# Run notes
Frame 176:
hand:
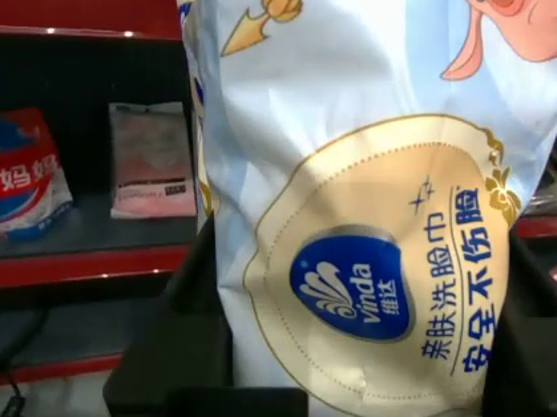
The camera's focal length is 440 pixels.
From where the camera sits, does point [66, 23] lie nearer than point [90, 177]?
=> Yes.
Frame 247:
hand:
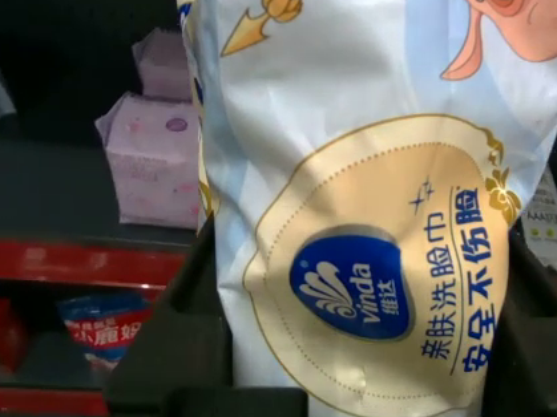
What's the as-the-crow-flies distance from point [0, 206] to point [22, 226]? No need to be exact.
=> 37 millimeters.
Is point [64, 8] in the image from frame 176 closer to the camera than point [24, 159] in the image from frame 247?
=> Yes.
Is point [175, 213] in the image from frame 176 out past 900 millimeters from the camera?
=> No.
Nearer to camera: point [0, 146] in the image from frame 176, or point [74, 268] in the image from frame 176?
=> Point [0, 146] in the image from frame 176.
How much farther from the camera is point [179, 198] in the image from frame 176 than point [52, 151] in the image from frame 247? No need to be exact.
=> 148 millimeters.
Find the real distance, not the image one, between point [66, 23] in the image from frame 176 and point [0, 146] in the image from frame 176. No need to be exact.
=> 302 millimeters.
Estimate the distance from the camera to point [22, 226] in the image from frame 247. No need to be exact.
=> 438 millimeters.
